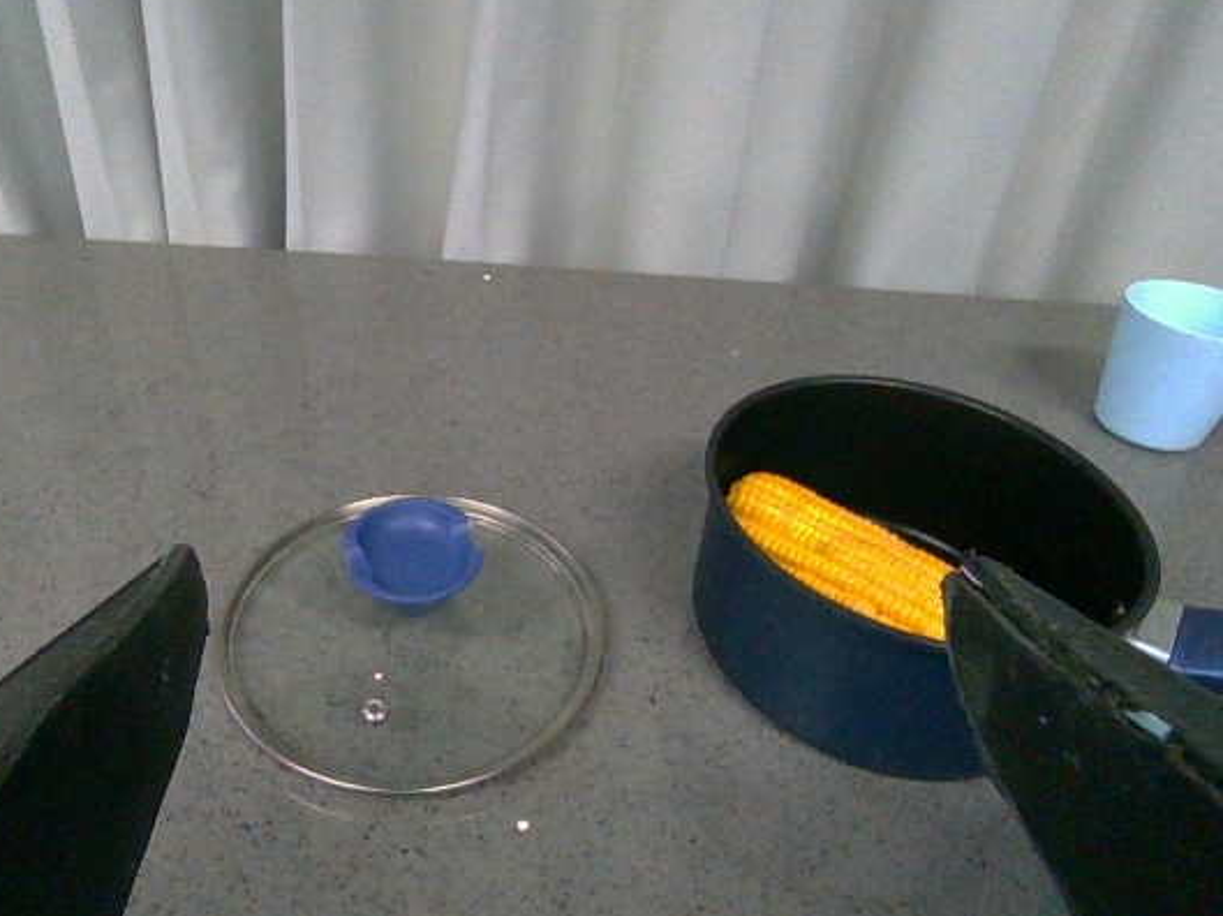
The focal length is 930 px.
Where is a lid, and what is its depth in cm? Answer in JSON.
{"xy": [373, 699], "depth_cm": 37.9}
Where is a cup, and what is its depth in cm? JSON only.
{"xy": [1159, 401], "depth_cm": 52.7}
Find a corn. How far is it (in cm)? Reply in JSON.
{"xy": [831, 549], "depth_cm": 38.6}
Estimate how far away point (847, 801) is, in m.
0.344
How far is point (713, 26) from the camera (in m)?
0.627
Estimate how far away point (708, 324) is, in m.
0.663
